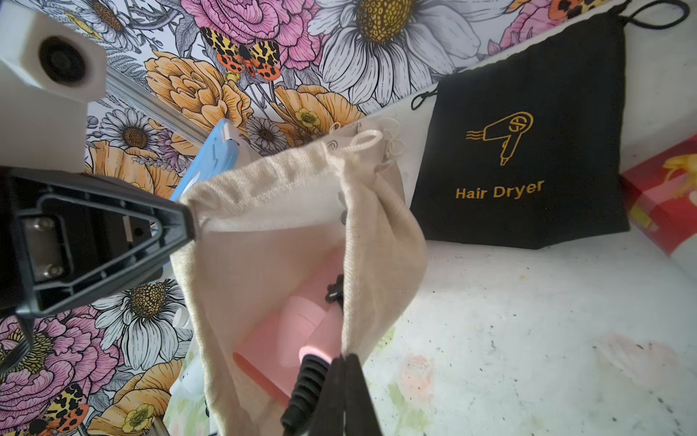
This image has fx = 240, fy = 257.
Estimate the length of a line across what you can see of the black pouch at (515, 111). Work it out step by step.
True size ≈ 22.9 cm
Edge pixels: (437, 94), (620, 134)
Apparent size = √((620 − 437)² + (134 − 94)²) = 187 px
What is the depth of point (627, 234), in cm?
20.7
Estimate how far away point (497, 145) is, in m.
0.30
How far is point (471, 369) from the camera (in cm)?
24.2
